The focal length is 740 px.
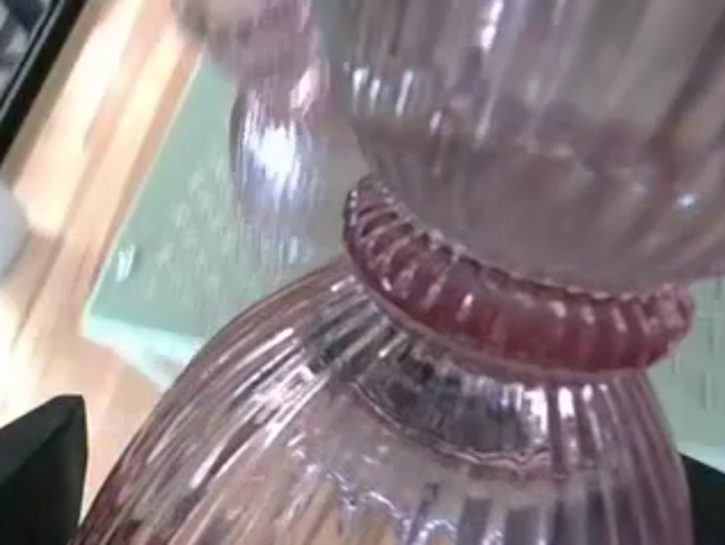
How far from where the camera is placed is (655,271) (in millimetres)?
67

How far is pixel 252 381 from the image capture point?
0.07 metres

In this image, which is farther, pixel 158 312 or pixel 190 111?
pixel 190 111

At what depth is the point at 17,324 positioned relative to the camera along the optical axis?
47.3cm

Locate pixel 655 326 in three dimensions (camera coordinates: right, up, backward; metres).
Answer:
(0.025, -0.005, -0.069)

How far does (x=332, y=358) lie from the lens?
7.0 cm

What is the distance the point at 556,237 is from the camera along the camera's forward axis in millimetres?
66

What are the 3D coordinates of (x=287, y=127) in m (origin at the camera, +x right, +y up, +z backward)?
(-0.024, 0.044, -0.226)

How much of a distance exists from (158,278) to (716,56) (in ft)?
0.77

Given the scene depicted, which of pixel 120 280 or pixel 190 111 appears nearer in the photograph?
pixel 120 280

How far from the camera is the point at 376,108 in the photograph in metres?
0.07

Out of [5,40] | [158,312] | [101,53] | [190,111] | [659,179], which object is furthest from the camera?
[5,40]

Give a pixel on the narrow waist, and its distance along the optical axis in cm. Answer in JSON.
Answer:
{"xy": [504, 310], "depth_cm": 6.7}

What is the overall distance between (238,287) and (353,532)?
0.652ft

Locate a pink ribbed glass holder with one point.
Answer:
(456,356)

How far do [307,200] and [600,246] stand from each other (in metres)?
0.18

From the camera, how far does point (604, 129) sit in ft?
0.20

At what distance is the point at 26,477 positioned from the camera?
0.08 metres
